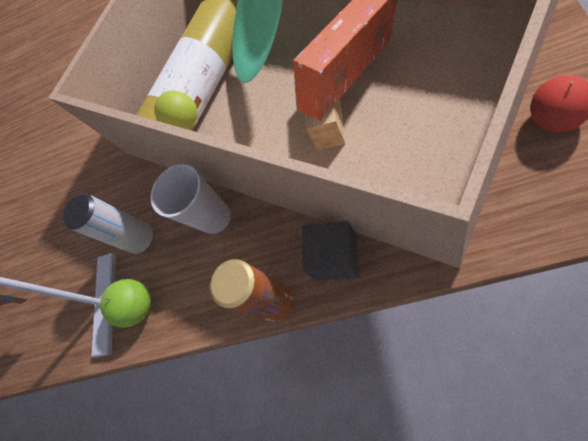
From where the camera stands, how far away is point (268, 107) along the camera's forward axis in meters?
0.666

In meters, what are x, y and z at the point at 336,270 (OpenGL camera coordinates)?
(0.052, -0.061, -0.485)

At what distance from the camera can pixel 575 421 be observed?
1.097 meters

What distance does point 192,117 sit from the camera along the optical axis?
59.5 cm

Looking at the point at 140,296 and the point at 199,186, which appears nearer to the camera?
the point at 199,186

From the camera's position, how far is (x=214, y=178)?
617 mm

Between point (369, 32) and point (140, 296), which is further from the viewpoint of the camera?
point (140, 296)

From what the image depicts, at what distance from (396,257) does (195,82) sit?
42.1 centimetres

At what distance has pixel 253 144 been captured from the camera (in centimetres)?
65.0

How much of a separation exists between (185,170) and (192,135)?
9.3cm

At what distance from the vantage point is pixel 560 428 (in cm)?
110.2

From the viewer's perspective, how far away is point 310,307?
530 mm

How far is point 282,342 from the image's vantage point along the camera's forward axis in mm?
1440

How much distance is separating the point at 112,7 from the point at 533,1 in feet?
2.028

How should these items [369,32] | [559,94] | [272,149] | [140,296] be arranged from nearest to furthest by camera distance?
[559,94] < [369,32] < [140,296] < [272,149]

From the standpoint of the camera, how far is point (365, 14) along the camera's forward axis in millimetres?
516

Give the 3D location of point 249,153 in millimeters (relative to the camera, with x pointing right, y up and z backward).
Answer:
(-48, 72, -435)

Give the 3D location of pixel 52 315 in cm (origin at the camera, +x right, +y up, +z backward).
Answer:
(-40.4, -15.9, -67.0)

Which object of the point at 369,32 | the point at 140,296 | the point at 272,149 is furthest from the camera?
the point at 272,149

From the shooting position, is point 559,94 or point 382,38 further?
point 382,38

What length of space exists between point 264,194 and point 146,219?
0.234m

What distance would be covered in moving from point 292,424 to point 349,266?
3.507 ft

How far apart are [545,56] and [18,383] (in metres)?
0.926
